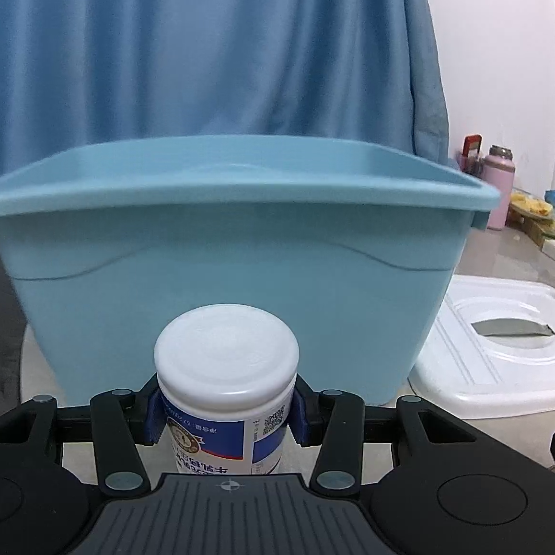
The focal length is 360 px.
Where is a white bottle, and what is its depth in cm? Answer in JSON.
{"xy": [227, 366], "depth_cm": 9.7}
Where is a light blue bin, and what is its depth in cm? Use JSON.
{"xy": [236, 266], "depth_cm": 17.2}
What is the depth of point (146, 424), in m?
0.10
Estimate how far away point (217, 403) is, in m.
0.09
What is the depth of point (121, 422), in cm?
8.3
